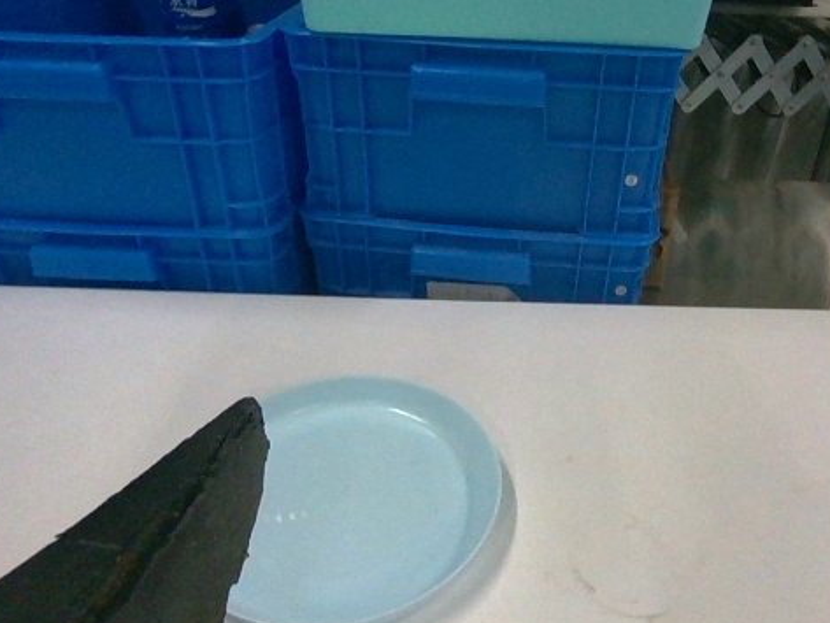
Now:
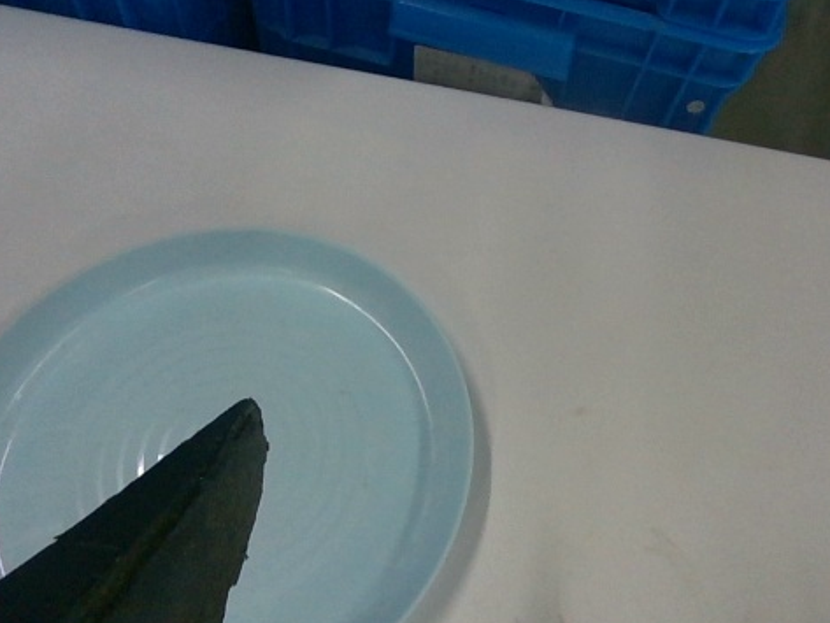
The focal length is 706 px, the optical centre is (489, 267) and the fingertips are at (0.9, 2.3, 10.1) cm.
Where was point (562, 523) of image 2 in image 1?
[568, 519]
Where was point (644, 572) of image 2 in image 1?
[627, 539]
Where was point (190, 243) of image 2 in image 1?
[302, 393]
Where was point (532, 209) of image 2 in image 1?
[520, 357]
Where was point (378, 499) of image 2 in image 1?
[440, 518]
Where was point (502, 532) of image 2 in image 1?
[528, 527]
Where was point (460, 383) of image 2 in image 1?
[487, 447]
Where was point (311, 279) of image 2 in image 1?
[380, 408]
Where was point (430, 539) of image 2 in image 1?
[480, 530]
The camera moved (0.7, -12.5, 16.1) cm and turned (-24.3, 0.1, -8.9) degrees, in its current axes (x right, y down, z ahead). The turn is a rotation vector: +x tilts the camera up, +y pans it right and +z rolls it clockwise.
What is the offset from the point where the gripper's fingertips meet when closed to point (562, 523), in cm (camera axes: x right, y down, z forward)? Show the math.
In image 1: (568, 519)
Lens distortion: small
With the camera's turn undone = (568, 519) rotated by (24.3, -0.1, 8.9) degrees = (547, 219)
Shift in y = 219 − 523 = -304 px
Pixels from centre = 219 − 267 = -48 px
Depth = (focal length × move down − pixels from centre × move ahead) ÷ shift = (706 × (-12.5) − (-48) × 16.1) ÷ (-304) = (-8825 − (-772.8)) ÷ (-304) = -8052.2 ÷ (-304) = 26.5 cm
Right of the camera = (x − centre x) × depth ÷ focal length = (562 − 489) × 26.5 ÷ 706 = 2.7 cm
Down from the camera = (y − centre y) × depth ÷ focal length = (523 − 267) × 26.5 ÷ 706 = 9.6 cm
From the fingertips = (right, down, depth) − fingertips = (2.7, 9.6, 26.5) − (0.9, 2.3, 10.1) = (1.8, 7.3, 16.4) cm
If I closed now, would that point be between the fingertips? no
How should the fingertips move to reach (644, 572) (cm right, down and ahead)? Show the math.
In image 1: (627, 539)
Lens distortion: small
With the camera's turn undone = (627, 539) rotated by (24.3, -0.1, 8.9) degrees = (598, 245)
Shift in y = 245 − 572 = -327 px
Pixels from centre = 245 − 267 = -22 px
Depth = (focal length × move down − pixels from centre × move ahead) ÷ shift = (706 × (-12.5) − (-22) × 16.1) ÷ (-327) = (-8825 − (-354.2)) ÷ (-327) = -8470.8 ÷ (-327) = 25.9 cm
Right of the camera = (x − centre x) × depth ÷ focal length = (644 − 489) × 25.9 ÷ 706 = 5.7 cm
Down from the camera = (y − centre y) × depth ÷ focal length = (572 − 267) × 25.9 ÷ 706 = 11.2 cm
From the fingertips = (right, down, depth) − fingertips = (5.7, 11.2, 25.9) − (0.9, 2.3, 10.1) = (4.8, 8.9, 15.8) cm
If I closed now, would that point be between the fingertips? no
